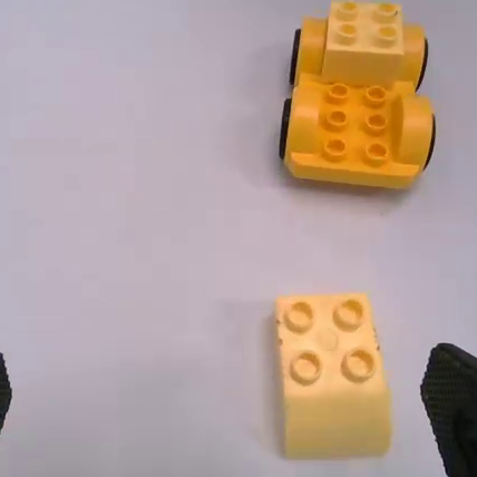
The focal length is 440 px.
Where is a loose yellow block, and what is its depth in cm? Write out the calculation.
Location: (337, 427)
Endpoints: (279, 378), (383, 373)
Span in pixels = sqrt((383 - 279)**2 + (378 - 373)**2) = 104 px
Physical span ~ 3.2 cm
Distance = focal length * physical span / span in pixels = 440 * 3.2 / 104 = 13.5 cm
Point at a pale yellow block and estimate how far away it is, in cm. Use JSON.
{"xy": [362, 64], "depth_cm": 18.6}
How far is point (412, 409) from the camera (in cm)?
14.6
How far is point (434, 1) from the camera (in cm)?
25.7
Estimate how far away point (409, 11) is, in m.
0.253
